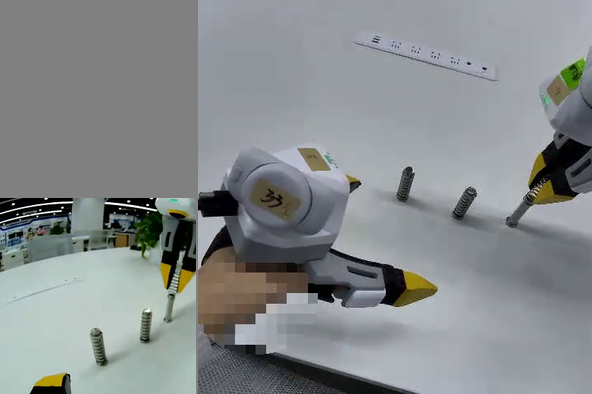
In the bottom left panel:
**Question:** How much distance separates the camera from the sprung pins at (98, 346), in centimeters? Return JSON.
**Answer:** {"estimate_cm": 18.3}

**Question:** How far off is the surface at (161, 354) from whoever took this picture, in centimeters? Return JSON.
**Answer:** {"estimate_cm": 19.8}

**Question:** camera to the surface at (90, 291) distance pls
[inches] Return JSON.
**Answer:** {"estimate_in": 17.1}

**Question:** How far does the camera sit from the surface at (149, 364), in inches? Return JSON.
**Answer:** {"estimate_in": 7.3}

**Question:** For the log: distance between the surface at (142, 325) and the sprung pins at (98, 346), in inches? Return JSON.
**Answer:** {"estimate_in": 3.2}

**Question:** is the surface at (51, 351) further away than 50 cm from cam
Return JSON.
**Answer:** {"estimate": false}

